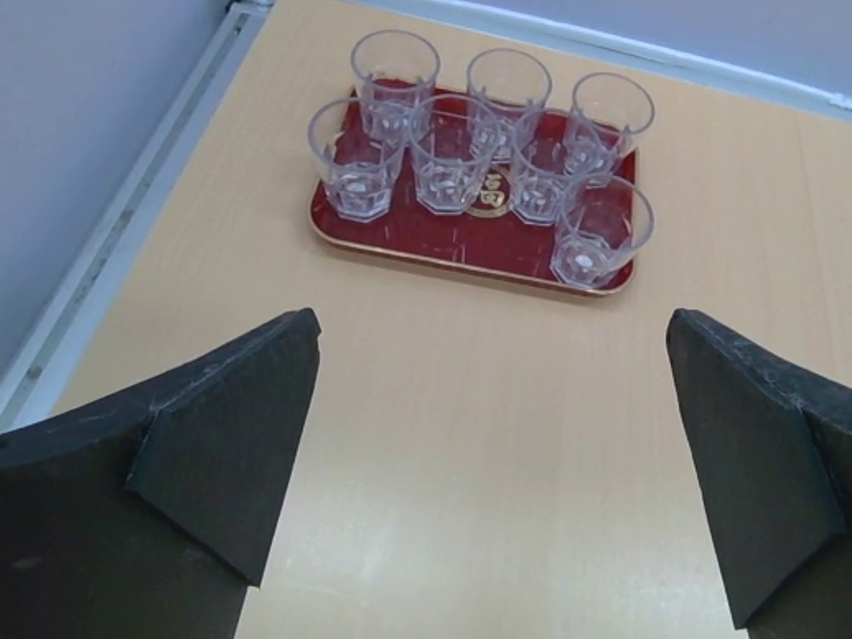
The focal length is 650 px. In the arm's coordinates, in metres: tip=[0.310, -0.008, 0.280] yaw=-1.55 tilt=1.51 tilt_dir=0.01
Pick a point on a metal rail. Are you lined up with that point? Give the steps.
Metal rail: at (137, 201)
Spot straight below the gripper: (427, 548)
Offset right in the image ≈ -0.228 m
Offset up in the image ≈ 0.227 m
Image right, in the arm's axes = (cos(yaw), sin(yaw)) = (cos(-1.55), sin(-1.55)) = (0.021, -1.000)
Image up, in the arm's axes = (-sin(yaw), cos(yaw)) = (1.000, 0.021)
Move = offset right × image right + offset up × image up = -0.228 × (0.021, -1.000) + 0.227 × (1.000, 0.021) = (0.222, 0.233) m
Target = tip + move = (0.310, -0.008) + (0.222, 0.233) = (0.532, 0.225) m
Distance to move = √(0.222² + 0.233²) = 0.322 m
Lined up (within 0.02 m)? 0.322 ≥ 0.02, so no
